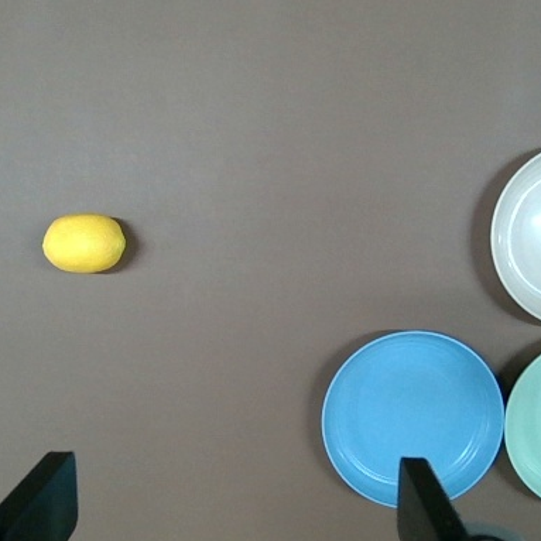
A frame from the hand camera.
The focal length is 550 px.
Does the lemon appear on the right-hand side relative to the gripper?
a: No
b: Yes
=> a
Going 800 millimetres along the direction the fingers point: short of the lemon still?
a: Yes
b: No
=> b
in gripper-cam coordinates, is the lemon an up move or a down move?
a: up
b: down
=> a
